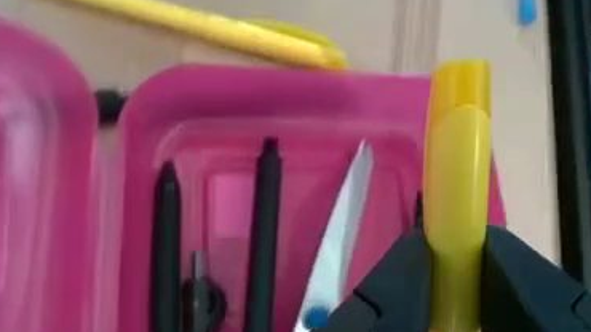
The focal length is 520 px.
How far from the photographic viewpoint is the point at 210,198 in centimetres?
21.7

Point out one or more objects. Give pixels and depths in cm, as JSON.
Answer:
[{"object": "yellow marker", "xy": [459, 155], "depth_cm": 9.0}]

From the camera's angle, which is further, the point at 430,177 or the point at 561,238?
the point at 561,238

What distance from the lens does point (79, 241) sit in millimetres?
179

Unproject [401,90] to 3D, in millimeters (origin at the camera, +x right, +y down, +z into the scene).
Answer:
(45, -32, 213)

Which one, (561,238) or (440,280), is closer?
(440,280)

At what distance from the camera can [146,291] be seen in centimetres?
19.2

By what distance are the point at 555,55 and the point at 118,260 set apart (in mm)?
249

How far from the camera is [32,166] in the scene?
19.1cm

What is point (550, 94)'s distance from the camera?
27.1 centimetres

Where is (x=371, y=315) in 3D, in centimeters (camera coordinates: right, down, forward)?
(1.0, 1.9, 6.7)

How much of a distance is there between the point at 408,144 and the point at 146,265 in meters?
0.118

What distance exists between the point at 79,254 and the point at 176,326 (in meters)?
0.040

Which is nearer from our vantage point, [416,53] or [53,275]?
[53,275]

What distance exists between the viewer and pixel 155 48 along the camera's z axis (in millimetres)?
240

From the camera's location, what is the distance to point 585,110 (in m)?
0.263

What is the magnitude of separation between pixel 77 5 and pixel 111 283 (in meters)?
0.130

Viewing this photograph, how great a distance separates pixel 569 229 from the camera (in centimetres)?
24.1
